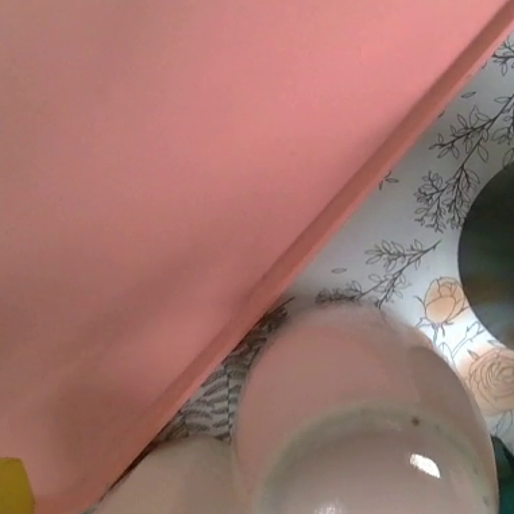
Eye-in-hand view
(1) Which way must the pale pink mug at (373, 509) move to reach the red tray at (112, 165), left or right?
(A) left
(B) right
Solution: A
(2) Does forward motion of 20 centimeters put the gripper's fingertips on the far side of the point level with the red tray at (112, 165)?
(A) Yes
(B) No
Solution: A
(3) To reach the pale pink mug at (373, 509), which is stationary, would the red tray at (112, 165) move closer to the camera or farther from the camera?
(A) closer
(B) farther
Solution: A
